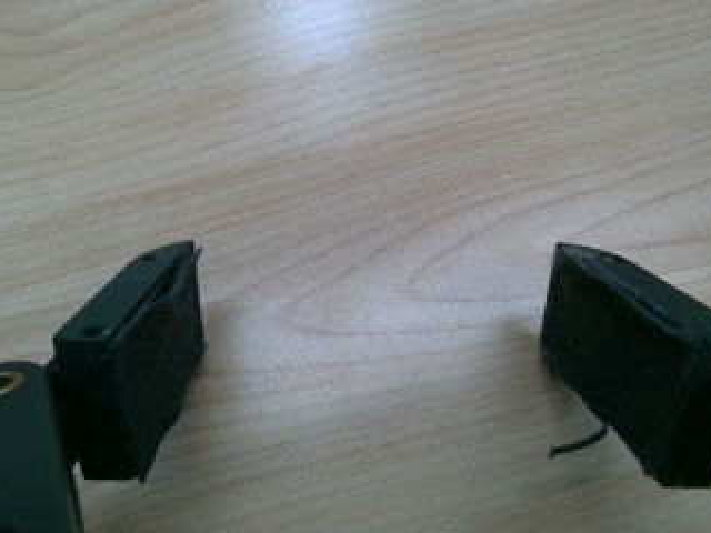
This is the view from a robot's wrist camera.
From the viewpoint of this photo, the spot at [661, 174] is 13.5 cm away.
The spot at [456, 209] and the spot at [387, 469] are 6.6 cm apart.
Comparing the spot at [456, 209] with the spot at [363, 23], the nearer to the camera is the spot at [456, 209].
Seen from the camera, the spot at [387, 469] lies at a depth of 9.7 cm.
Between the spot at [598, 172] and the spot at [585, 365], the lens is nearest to the spot at [585, 365].
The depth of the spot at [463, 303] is 11.5 cm.
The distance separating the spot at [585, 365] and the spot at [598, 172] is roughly 7.1 cm.
